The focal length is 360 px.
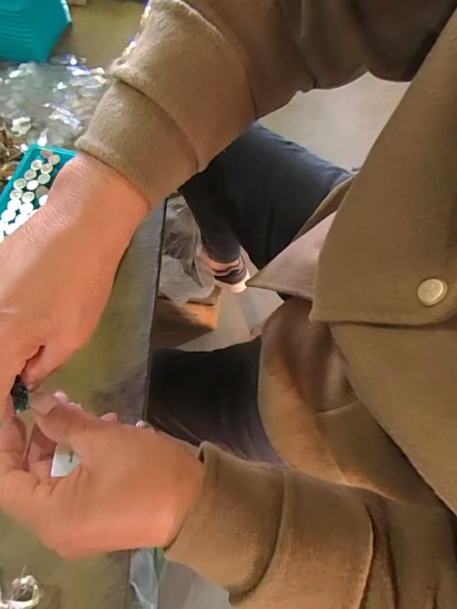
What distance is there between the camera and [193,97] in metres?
0.190

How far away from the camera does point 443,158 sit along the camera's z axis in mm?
182

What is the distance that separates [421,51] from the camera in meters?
0.220

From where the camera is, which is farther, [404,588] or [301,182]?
[301,182]

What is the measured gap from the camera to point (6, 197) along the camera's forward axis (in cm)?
31.3

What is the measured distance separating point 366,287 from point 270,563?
16.4cm

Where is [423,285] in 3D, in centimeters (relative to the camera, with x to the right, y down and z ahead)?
(10.8, -1.2, 21.1)

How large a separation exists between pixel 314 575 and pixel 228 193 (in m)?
0.409

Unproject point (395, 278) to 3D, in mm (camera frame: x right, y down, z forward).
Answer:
(98, -17, 223)

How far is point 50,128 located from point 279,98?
0.274 m

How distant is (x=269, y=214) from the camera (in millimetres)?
517

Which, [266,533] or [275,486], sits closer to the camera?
[266,533]

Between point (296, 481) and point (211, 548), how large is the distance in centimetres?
7.3

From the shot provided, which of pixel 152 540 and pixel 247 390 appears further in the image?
pixel 247 390

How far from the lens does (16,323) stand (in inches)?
6.69

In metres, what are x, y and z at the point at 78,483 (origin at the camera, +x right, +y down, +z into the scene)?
(-0.082, 0.096, 0.199)

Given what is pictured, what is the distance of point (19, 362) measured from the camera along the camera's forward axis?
0.178 meters

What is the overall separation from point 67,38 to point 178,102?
14.60 inches

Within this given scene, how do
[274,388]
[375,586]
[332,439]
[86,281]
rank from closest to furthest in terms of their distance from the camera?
[86,281] → [375,586] → [332,439] → [274,388]

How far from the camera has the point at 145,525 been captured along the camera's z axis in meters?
0.199

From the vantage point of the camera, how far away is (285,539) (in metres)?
0.207

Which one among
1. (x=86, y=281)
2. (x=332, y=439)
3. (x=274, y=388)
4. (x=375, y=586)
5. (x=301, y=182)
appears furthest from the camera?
(x=301, y=182)

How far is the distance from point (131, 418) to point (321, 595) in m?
0.168
